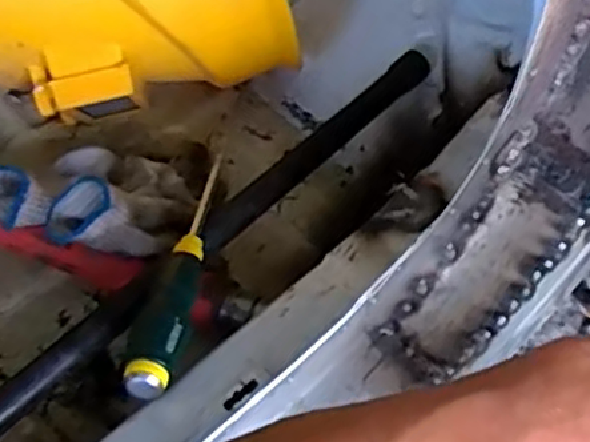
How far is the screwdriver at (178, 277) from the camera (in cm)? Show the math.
Edge pixels: (221, 153), (129, 395)
Actual span across the view ≈ 18.0 cm
Span in pixels = √((221 − 129)² + (395 − 153)²) = 259 px
Focal length ≈ 800 px
Distance from the camera = focal length × actual span / span in pixels = 800 × 18.0 / 259 = 55.6 cm
